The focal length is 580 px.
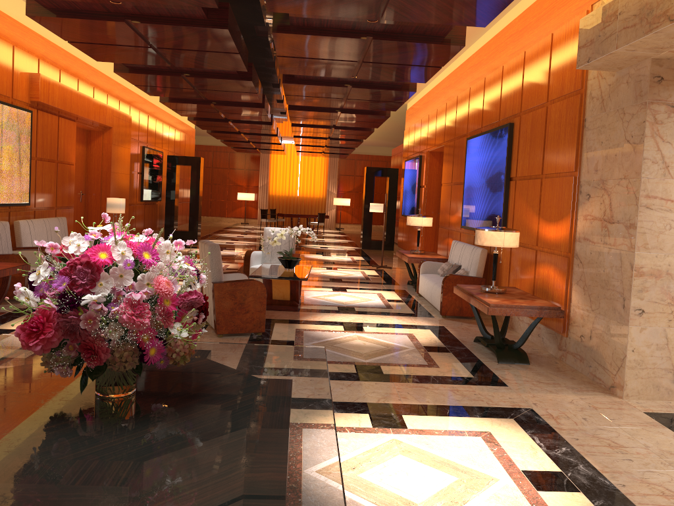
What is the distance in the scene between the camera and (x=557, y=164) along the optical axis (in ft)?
20.0

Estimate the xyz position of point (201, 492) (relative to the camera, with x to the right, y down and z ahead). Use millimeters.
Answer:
(-342, 661, 1467)

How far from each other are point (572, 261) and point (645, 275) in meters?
1.04

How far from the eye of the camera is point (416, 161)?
13.7 m

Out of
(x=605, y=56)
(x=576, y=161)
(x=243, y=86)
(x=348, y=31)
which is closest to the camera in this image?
(x=605, y=56)

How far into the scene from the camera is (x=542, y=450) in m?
3.65

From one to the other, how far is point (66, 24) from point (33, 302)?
5.67 meters

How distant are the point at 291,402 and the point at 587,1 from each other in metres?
5.23

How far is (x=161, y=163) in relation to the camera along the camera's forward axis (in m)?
17.1

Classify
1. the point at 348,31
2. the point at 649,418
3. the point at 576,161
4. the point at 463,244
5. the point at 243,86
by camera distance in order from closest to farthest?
the point at 649,418
the point at 576,161
the point at 348,31
the point at 463,244
the point at 243,86

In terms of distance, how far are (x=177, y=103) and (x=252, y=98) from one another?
2.12 metres

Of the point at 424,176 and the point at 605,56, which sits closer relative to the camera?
the point at 605,56

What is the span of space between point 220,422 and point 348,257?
12971mm

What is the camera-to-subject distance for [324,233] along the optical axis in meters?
23.8

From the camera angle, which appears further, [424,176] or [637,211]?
[424,176]

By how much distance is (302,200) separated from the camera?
28945 mm

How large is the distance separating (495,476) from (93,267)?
2499 mm

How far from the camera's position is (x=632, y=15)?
4233 mm

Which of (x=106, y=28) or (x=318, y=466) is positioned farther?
(x=106, y=28)

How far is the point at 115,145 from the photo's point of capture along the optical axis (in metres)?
12.6

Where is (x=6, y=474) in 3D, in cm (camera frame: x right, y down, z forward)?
(-85, 63, 151)

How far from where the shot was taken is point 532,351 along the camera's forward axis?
6165 millimetres

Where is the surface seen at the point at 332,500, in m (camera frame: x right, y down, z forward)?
(-0.01, 0.68, 1.46)
